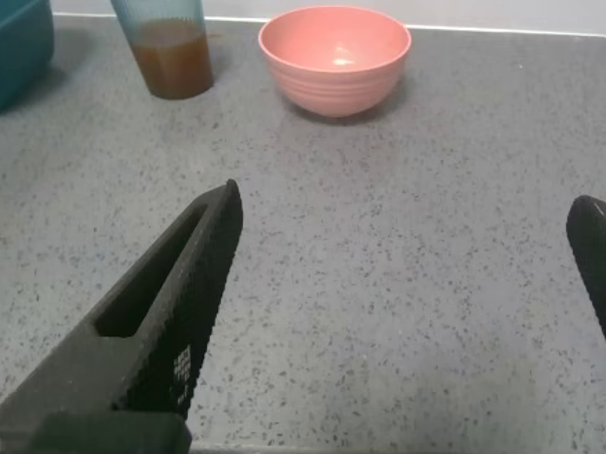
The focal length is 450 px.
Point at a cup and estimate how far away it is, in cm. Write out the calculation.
Pixel: (160, 35)
Edges: (126, 39), (204, 27)
Size in the image = √((204 − 126)² + (39 − 27)²) = 79 px
True size ≈ 7.4 cm
Distance = focal length × true size ÷ size in the image = 450 × 7.4 ÷ 79 = 42.2 cm
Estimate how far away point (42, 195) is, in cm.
37.5
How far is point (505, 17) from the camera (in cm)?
61.7
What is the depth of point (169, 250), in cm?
9.9
